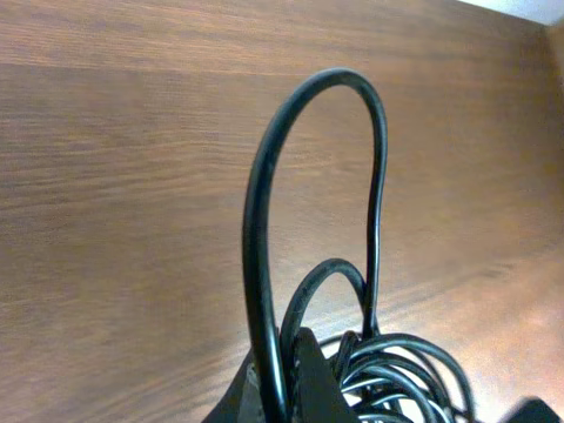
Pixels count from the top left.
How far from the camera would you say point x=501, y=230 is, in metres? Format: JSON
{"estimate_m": 0.531}

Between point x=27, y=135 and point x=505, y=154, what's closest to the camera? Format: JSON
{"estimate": "point x=27, y=135"}

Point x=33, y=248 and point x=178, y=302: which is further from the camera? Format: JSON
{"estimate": "point x=178, y=302"}

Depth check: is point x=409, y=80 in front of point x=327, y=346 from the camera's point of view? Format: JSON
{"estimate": false}

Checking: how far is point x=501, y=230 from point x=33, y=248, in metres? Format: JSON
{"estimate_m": 0.551}

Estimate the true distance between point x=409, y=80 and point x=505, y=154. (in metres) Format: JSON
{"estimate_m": 0.220}

